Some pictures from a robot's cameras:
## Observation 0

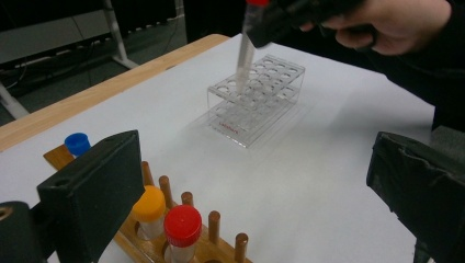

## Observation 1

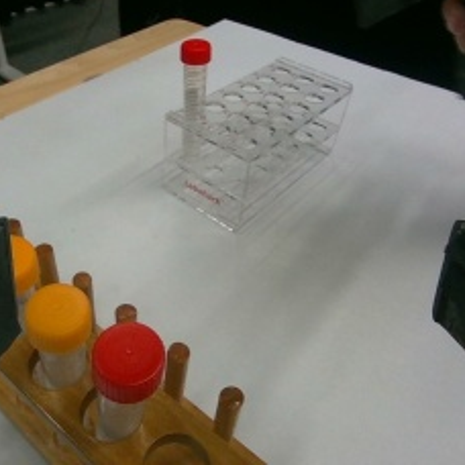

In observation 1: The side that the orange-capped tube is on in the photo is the left.
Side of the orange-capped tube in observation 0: left.
